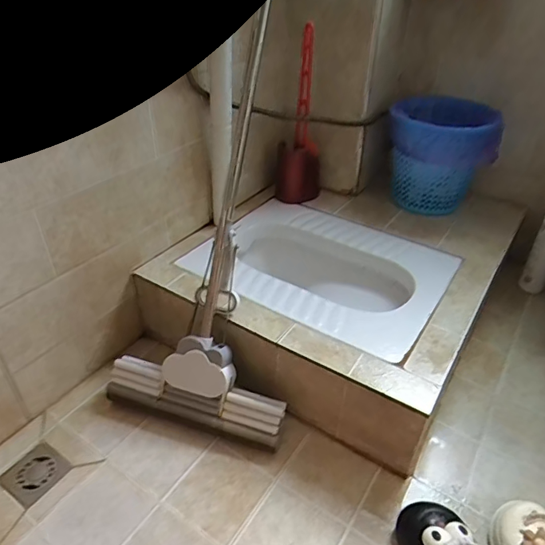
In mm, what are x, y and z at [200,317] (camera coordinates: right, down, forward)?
(-150, 93, 939)

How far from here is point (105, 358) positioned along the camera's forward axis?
3.468 ft

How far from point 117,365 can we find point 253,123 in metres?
0.759

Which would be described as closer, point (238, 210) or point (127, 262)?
point (127, 262)

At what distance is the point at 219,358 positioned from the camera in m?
0.890

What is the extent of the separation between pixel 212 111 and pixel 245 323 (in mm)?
522

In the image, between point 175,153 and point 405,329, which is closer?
point 405,329

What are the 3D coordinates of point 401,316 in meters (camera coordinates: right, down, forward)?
(0.277, 0.094, 0.974)

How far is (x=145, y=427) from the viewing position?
3.083 feet

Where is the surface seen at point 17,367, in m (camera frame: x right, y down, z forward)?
(-0.487, 0.181, 0.866)

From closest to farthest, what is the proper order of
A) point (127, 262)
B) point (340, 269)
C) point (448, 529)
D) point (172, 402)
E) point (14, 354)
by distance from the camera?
point (448, 529) < point (14, 354) < point (172, 402) < point (127, 262) < point (340, 269)

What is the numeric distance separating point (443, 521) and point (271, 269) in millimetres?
779

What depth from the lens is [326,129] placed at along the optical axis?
1448mm

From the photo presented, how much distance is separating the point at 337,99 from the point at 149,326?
83.3 cm

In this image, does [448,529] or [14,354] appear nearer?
[448,529]

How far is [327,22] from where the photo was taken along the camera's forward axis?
1229 mm

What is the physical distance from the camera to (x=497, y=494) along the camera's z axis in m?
0.829

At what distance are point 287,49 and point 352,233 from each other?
573 mm

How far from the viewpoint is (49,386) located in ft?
3.168

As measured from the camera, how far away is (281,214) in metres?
1.322

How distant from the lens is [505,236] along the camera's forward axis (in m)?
1.292

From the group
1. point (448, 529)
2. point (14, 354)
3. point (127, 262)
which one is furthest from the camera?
point (127, 262)

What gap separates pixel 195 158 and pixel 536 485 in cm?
99.0
